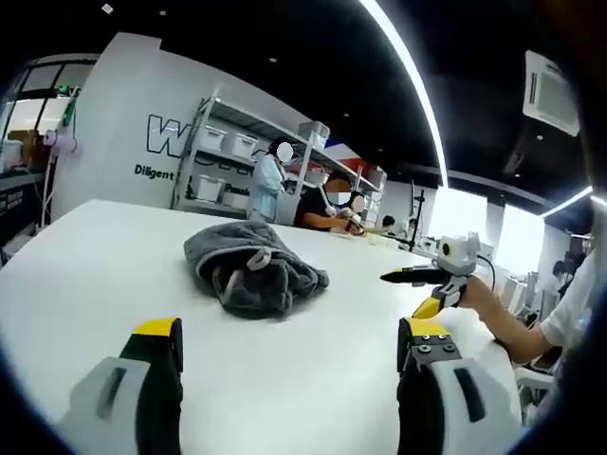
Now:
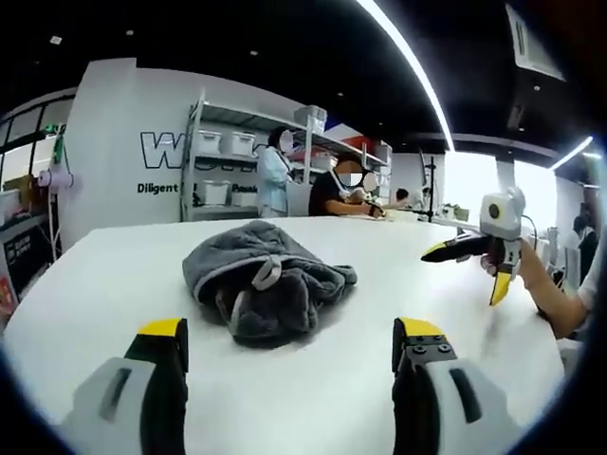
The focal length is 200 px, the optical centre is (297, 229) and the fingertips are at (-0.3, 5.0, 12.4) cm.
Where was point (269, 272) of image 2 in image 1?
[261, 258]
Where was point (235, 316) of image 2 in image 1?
[229, 287]
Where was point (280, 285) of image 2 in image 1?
[267, 270]
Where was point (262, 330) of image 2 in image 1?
[248, 302]
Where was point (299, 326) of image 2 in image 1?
[277, 305]
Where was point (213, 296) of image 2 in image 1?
[211, 272]
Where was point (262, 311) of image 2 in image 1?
[251, 287]
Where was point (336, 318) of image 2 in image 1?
[307, 309]
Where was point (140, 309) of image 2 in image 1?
[137, 283]
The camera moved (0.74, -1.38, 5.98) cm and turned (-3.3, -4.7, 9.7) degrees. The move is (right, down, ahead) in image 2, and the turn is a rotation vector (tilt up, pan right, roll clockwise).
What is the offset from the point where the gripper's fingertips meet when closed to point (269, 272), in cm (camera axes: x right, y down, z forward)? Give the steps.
Match in image 1: (261, 258)
Lens distortion: small
Corrected for the turn = (261, 258) rotated by (3.3, 4.7, -9.7) degrees = (282, 250)
Parallax in y = 250 - 272 = -22 px
Pixels from centre = 250 - 229 = 21 px
Depth = (focal length × move down - pixels from centre × move ahead) / parallax = (200 × (-1.38) - 21 × 5.98) / (-22) = (-276 - 125.58) / (-22) = -401.58 / (-22) = 18.3 cm
Right of the camera = (x - centre x) × depth / focal length = (269 - 297) × 18.3 / 200 = -2.6 cm
Down from the camera = (y - centre y) × depth / focal length = (272 - 229) × 18.3 / 200 = 3.9 cm
From the fingertips = (right, down, depth) - fingertips = (-2.6, 3.9, 18.3) - (-0.3, 5.0, 12.4) = (-2.3, -1.1, 5.9) cm
Between the fingers? no
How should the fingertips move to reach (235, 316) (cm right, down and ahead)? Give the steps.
Match in image 1: (229, 287)
Lens distortion: small
Corrected for the turn = (229, 287) rotated by (3.3, 4.7, -9.7) degrees = (257, 282)
Parallax in y = 282 - 316 = -34 px
Pixels from centre = 282 - 229 = 53 px
Depth = (focal length × move down - pixels from centre × move ahead) / parallax = (200 × (-1.38) - 53 × 5.98) / (-34) = (-276 - 316.94) / (-34) = -592.94 / (-34) = 17.4 cm
Right of the camera ≈ -6.0 cm
Down from the camera ≈ 8.4 cm
From the fingertips = (right, down, depth) - fingertips = (-6.0, 8.4, 17.4) - (-0.3, 5.0, 12.4) = (-5.7, 3.4, 5.0) cm
Between the fingers? no
